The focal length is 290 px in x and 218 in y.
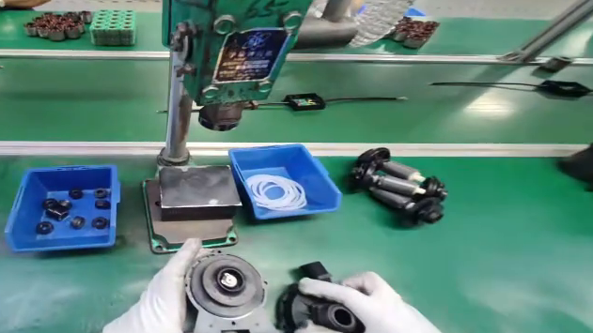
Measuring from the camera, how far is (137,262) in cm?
32.5

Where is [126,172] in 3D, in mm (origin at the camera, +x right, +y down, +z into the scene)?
(-246, 18, 399)

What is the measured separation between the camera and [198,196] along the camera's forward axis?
1.095ft

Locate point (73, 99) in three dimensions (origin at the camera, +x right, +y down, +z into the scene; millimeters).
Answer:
(-485, -200, 530)

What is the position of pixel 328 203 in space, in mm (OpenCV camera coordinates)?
(38, 65, 460)

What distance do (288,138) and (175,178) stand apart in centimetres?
45.0

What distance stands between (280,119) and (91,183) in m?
0.48

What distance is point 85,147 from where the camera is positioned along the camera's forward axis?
0.42 m

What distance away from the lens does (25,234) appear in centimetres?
27.0

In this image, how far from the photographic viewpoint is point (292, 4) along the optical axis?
0.15 meters

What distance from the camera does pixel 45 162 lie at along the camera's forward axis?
0.36m

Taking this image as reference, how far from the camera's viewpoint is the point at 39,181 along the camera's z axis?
0.30 meters

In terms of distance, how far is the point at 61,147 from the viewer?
0.40 meters

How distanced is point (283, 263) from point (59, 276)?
0.28 m

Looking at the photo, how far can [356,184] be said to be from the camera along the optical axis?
0.54m
